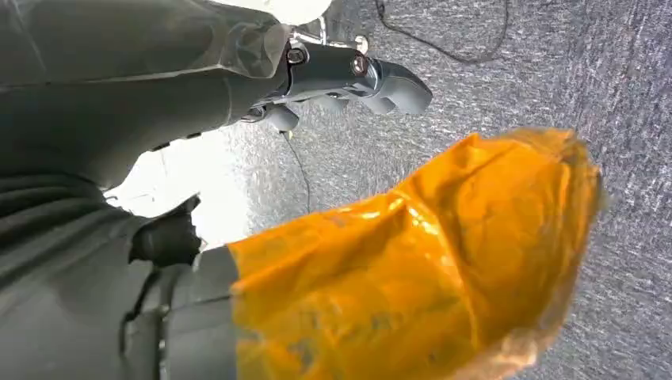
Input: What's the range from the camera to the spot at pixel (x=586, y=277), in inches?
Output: Around 25.2 in.
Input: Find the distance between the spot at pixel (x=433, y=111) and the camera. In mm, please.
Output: Its depth is about 791 mm.
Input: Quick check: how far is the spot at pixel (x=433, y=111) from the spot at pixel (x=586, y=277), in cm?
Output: The distance is about 45.8 cm.
